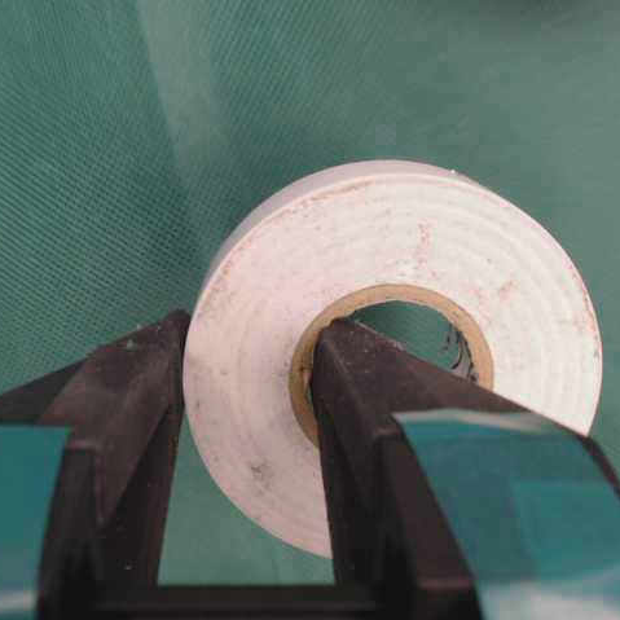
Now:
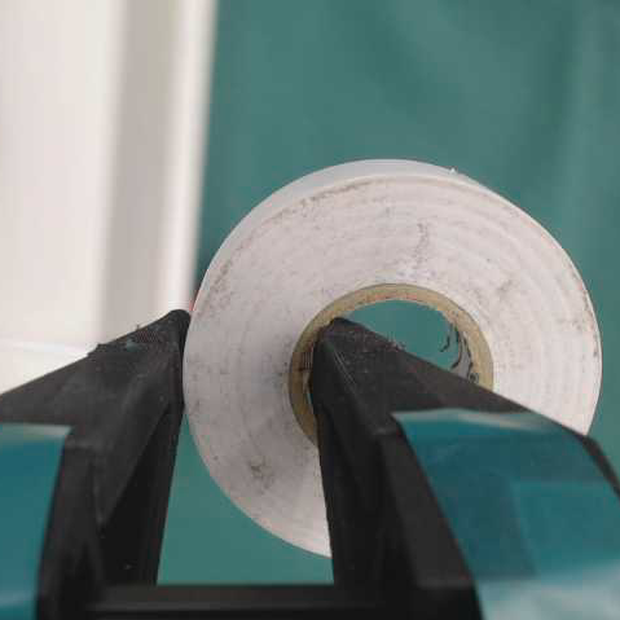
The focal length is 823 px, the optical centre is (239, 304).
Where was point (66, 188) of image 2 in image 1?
out of view
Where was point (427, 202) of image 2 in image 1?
moved
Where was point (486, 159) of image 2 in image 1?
out of view
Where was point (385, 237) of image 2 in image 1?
moved
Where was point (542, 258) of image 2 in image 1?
moved
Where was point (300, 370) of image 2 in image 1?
moved
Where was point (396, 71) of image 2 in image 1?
out of view
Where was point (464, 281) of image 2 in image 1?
moved
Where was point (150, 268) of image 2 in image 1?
out of view
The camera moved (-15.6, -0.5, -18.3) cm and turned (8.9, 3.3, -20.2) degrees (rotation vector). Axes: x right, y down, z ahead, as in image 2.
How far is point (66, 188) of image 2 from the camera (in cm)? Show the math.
Match in image 1: out of view, so can't triangulate
Depth by eye: about 37.2 cm
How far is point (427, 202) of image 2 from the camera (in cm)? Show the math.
Match in image 1: it moved, so can't triangulate
Depth by eye: about 13.1 cm
